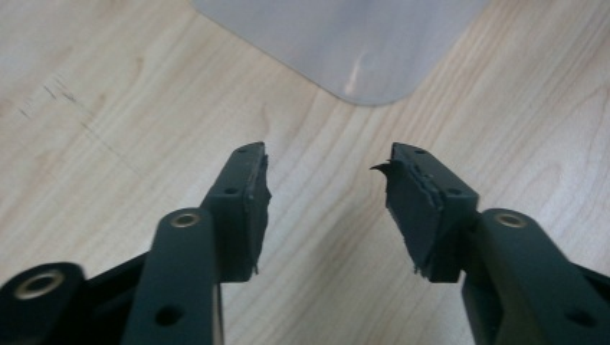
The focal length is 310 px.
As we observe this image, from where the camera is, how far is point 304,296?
13.4cm

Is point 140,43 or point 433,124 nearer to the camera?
point 433,124

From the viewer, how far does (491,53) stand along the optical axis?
0.160 m

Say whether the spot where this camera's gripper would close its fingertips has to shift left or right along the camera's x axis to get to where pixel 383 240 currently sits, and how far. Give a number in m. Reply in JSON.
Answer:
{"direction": "right", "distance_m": 0.024}

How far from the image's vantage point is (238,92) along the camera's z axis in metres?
0.178

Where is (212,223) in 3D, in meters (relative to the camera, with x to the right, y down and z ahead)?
(-0.022, 0.012, 0.072)

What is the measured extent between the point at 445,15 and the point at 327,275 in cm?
15.5

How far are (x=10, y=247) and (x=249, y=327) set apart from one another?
14.0 cm

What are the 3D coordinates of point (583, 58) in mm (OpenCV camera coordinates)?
(136, -56, 152)

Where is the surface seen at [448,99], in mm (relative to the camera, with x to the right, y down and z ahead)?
(71, -36, 155)

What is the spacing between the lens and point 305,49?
181mm

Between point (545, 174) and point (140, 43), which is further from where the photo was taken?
point (140, 43)

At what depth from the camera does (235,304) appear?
138mm

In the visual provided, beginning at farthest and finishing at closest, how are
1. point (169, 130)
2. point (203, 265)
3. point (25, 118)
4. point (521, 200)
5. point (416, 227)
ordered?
point (25, 118) > point (169, 130) > point (521, 200) > point (416, 227) > point (203, 265)

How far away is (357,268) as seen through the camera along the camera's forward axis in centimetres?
13.5

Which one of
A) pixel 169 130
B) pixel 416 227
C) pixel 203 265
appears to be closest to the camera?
pixel 203 265

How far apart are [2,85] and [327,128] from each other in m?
0.229

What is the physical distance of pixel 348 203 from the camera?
0.476 ft

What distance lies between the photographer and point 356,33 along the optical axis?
0.179 metres

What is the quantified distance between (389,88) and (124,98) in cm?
15.7

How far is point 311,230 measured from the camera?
0.144 metres

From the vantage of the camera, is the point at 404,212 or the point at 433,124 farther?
the point at 433,124

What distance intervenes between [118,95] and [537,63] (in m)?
0.235

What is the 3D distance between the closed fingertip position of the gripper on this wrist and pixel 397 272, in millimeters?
53

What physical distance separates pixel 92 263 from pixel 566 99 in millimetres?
243

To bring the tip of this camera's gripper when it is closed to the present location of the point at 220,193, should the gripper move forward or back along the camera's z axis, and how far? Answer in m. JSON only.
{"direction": "back", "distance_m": 0.033}

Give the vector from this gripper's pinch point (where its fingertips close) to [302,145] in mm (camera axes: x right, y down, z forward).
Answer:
(-11, -16, 48)
